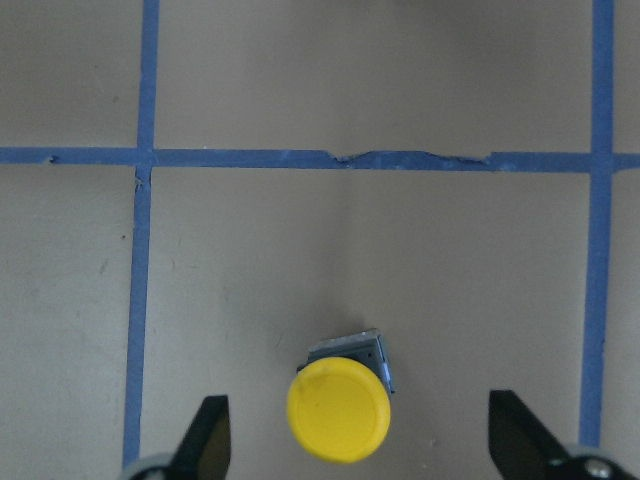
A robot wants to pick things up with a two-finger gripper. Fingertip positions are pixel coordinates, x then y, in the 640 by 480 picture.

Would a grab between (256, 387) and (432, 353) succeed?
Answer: Yes

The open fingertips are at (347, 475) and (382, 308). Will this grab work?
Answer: Yes

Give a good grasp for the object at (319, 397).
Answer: [[280, 360], [415, 417]]

